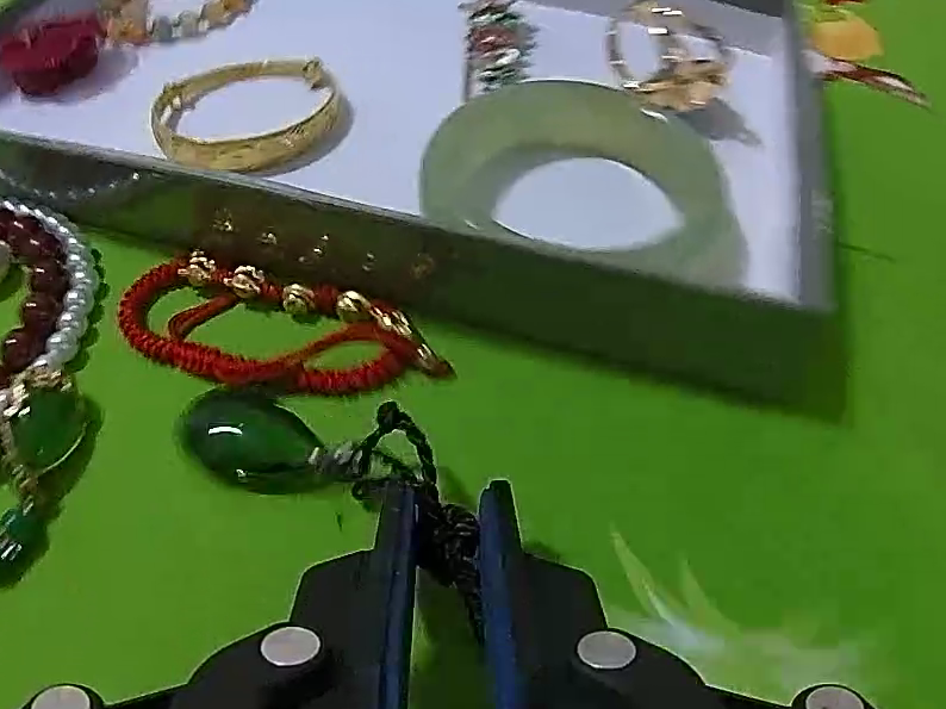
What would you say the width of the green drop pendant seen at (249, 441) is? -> approx. 1.9 centimetres
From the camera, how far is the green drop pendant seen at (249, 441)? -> approx. 14.1 centimetres
